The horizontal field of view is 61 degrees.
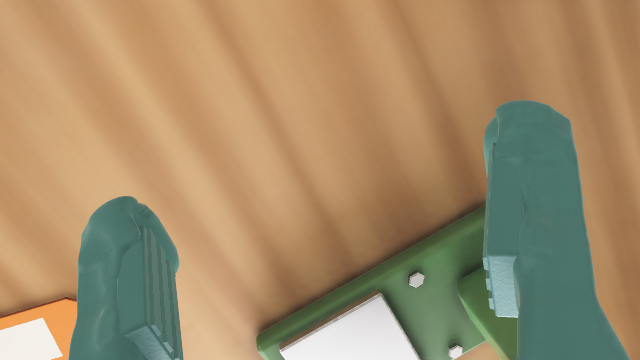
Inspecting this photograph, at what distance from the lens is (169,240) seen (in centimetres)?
12.5

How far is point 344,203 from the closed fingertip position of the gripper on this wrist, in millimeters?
240

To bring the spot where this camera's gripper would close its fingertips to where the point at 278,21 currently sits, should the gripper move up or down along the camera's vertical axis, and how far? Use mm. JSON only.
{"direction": "up", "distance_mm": 93}

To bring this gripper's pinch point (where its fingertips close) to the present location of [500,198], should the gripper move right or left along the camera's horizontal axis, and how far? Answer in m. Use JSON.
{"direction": "right", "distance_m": 0.031}

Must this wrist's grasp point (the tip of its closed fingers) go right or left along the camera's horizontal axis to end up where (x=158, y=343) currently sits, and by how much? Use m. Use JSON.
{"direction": "left", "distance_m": 0.028}

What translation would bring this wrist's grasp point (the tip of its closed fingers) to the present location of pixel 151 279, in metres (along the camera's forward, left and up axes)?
(-0.019, 0.032, -0.017)

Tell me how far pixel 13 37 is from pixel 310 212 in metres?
0.199

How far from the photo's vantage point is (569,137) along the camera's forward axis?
0.323ft

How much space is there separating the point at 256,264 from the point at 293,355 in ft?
0.219

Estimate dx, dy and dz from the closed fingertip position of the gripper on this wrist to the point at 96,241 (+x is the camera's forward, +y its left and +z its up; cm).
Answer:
(-1.1, 4.6, -1.1)

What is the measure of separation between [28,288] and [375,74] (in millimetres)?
256

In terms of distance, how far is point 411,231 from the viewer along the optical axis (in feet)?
1.247

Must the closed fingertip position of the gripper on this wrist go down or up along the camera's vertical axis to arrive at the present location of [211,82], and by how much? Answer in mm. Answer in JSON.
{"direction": "up", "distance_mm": 59}

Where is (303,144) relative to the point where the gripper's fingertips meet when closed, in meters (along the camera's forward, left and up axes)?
(0.219, 0.010, 0.024)

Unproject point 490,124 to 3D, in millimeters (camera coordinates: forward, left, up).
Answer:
(108, -34, 11)

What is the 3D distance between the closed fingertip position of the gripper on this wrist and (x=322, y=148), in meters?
0.223

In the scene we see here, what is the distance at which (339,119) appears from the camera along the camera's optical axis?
0.340m

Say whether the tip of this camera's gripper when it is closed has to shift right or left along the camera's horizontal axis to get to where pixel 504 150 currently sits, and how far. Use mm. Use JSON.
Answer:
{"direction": "right", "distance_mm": 34}

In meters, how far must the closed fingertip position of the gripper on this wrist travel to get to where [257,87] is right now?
0.212

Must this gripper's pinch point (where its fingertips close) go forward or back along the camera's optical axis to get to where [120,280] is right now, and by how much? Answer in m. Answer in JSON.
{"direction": "back", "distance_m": 0.020}
